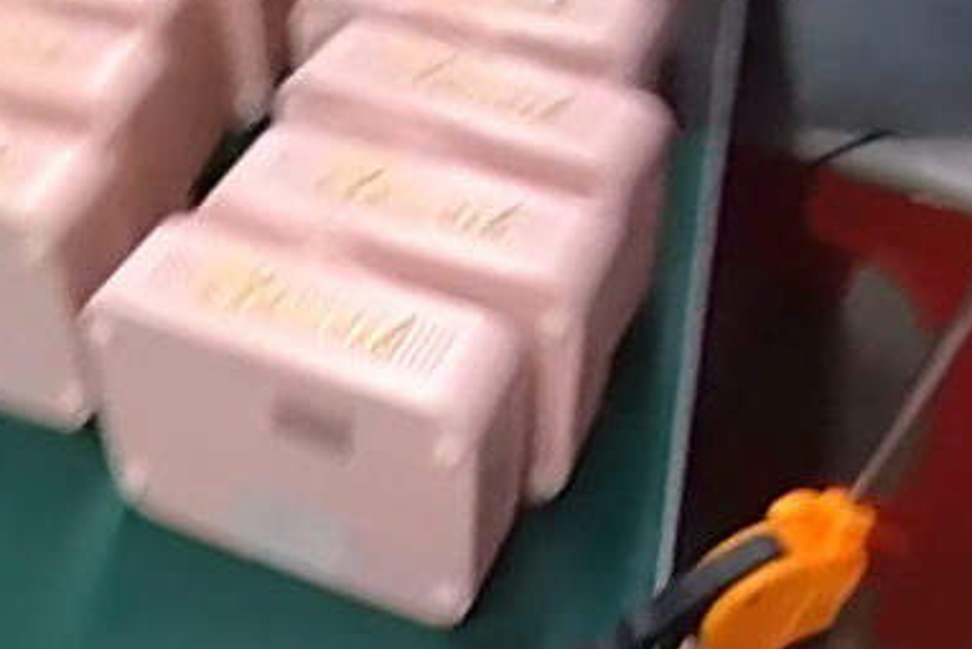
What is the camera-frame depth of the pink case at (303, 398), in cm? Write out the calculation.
Edge pixels: (83, 339), (521, 484)
Actual size across the line of sight ≈ 14.3 cm
Size in pixels = sqrt((521 - 83)^2 + (484 - 339)^2) = 461 px
Focal length ≈ 1430 px
Distance = focal length * actual size / size in pixels = 1430 * 14.3 / 461 = 44.4 cm
